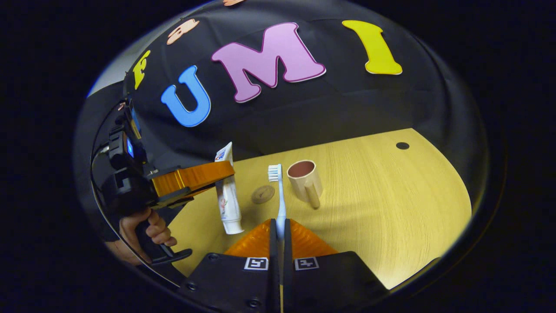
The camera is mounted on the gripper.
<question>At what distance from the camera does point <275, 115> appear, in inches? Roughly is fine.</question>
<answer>20 inches</answer>
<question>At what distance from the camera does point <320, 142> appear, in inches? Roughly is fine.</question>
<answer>23 inches</answer>
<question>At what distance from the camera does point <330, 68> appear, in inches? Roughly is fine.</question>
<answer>13 inches</answer>
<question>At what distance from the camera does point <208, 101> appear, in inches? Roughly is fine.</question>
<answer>19 inches</answer>
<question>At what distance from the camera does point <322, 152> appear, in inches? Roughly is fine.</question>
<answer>21 inches</answer>
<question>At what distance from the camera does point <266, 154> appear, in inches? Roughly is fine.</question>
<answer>27 inches</answer>
